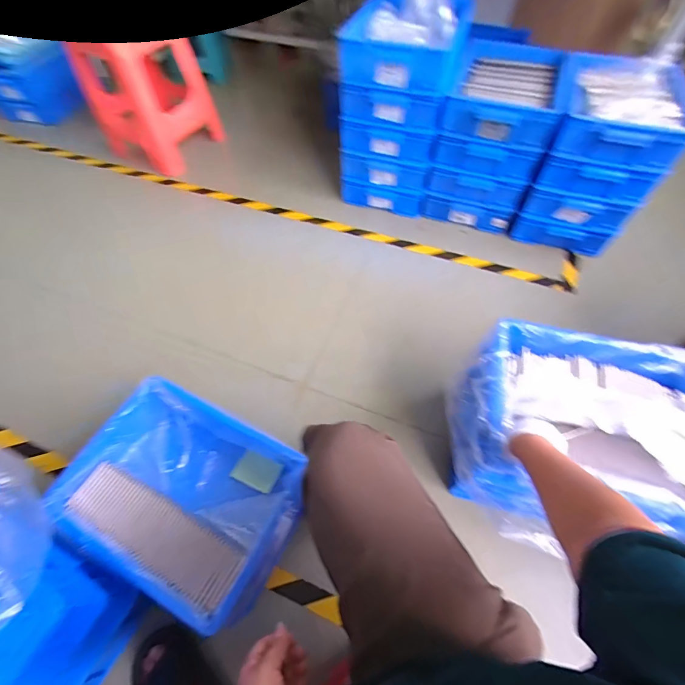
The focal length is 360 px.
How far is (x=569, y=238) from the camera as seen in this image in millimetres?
1131

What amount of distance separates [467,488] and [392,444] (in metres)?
0.28

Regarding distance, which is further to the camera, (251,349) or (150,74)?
(150,74)

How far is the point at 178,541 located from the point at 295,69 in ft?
6.58

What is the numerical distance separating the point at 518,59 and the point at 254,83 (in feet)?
4.34

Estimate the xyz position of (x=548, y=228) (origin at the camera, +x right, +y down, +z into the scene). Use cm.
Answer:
(64.7, -35.9, 113.4)

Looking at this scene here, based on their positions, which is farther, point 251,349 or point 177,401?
point 251,349

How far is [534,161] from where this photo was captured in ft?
3.30

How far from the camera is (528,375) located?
28.00 inches

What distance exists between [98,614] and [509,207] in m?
1.38

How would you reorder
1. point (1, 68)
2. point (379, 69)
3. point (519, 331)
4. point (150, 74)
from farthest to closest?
1. point (1, 68)
2. point (150, 74)
3. point (379, 69)
4. point (519, 331)

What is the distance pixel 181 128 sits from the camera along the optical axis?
138.6 centimetres

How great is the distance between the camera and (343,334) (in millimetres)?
1046

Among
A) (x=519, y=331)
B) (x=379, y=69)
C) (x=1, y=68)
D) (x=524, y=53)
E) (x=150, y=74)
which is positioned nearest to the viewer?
(x=519, y=331)

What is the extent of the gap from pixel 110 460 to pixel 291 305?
1.961ft

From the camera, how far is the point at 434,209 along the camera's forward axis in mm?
1248

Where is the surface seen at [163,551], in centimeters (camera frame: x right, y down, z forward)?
(-30.2, 35.2, 60.8)

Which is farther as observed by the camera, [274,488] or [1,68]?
[1,68]

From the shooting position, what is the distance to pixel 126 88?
1.27 meters

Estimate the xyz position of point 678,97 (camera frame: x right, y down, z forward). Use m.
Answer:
(0.798, -0.583, 0.860)

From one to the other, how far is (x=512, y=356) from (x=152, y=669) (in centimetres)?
86.9

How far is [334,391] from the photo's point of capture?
95.9cm

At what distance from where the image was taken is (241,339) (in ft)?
3.54
